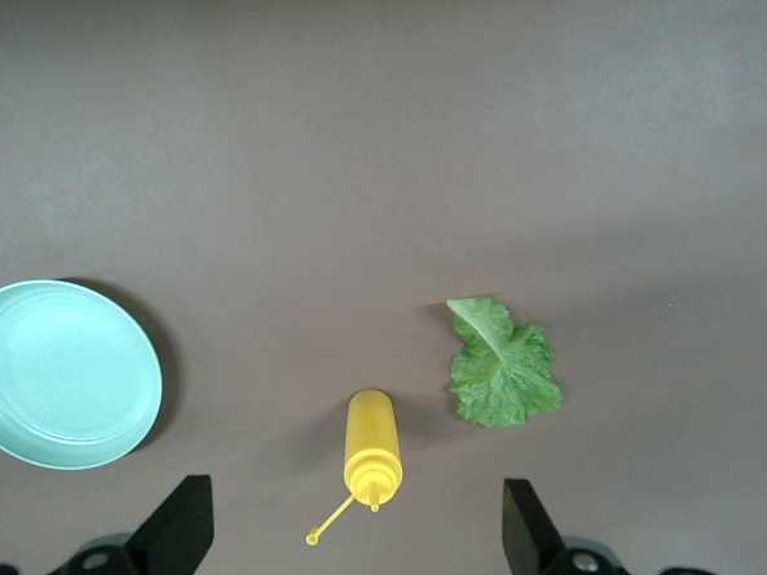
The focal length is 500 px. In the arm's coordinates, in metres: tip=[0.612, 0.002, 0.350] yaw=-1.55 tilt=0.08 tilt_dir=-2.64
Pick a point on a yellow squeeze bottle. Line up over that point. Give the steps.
Yellow squeeze bottle: at (373, 470)
Going straight down, the gripper lands at: (367, 303)
Offset right in the picture ≈ 0.003 m
Offset up in the picture ≈ -0.108 m
Picture right, in the arm's axes = (cos(yaw), sin(yaw)) = (cos(-1.55), sin(-1.55)) = (0.021, -1.000)
Picture up, in the arm's axes = (-sin(yaw), cos(yaw)) = (1.000, 0.021)
Move = offset right × picture right + offset up × picture up = 0.003 × (0.021, -1.000) + (-0.108) × (1.000, 0.021) = (-0.108, -0.005) m
Target = tip + move = (0.612, 0.002) + (-0.108, -0.005) = (0.504, -0.003) m
Length of the move = √((-0.108)² + (-0.005)²) = 0.108 m
Already lined up (within 0.02 m)? 0.108 ≥ 0.02, so no
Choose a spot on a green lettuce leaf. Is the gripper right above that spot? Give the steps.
Green lettuce leaf: at (501, 370)
Going straight down, the gripper lands at: (367, 303)
Offset right in the picture ≈ 0.138 m
Offset up in the picture ≈ -0.072 m
Picture right, in the arm's axes = (cos(yaw), sin(yaw)) = (cos(-1.55), sin(-1.55)) = (0.021, -1.000)
Picture up, in the arm's axes = (-sin(yaw), cos(yaw)) = (1.000, 0.021)
Move = offset right × picture right + offset up × picture up = 0.138 × (0.021, -1.000) + (-0.072) × (1.000, 0.021) = (-0.069, -0.140) m
Target = tip + move = (0.612, 0.002) + (-0.069, -0.140) = (0.543, -0.138) m
Length of the move = √((-0.069)² + (-0.140)²) = 0.156 m
Lined up (within 0.02 m)? 0.156 ≥ 0.02, so no
